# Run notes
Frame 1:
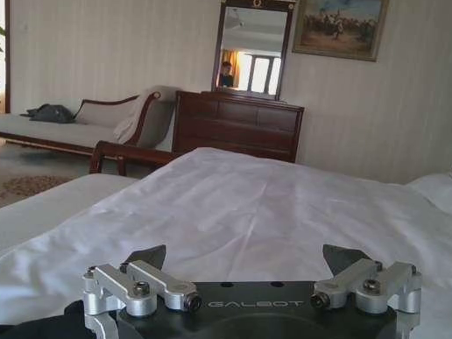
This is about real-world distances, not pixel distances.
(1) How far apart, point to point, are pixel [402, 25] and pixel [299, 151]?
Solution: 1.5 m
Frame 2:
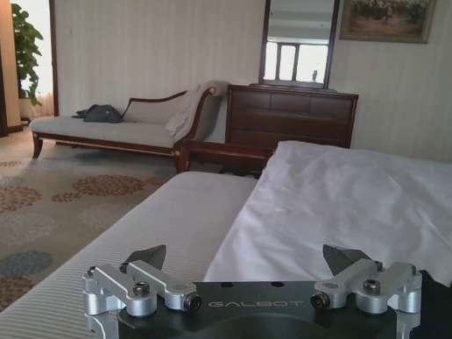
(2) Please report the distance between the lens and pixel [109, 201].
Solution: 2.5 m
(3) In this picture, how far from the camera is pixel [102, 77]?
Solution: 3.8 m
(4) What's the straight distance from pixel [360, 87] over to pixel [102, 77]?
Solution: 2.7 m
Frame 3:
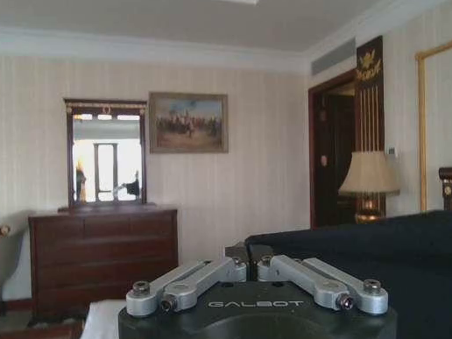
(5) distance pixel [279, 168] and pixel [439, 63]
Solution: 1.8 m
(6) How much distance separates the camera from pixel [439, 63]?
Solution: 2.2 m
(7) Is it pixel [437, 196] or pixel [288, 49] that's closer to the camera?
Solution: pixel [437, 196]
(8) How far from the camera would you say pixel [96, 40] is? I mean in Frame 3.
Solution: 3.2 m
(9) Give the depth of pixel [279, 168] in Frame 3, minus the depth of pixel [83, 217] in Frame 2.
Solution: 1.5 m
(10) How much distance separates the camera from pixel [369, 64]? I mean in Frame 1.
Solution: 3.2 m
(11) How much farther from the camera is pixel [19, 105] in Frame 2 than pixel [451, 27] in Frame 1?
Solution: 1.5 m
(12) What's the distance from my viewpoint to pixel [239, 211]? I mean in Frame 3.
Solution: 3.6 m
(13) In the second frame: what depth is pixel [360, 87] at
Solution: 3.4 m
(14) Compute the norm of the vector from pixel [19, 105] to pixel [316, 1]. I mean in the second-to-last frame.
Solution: 3.9 m
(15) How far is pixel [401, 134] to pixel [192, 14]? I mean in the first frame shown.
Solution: 2.3 m
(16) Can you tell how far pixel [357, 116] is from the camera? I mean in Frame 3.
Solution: 3.0 m
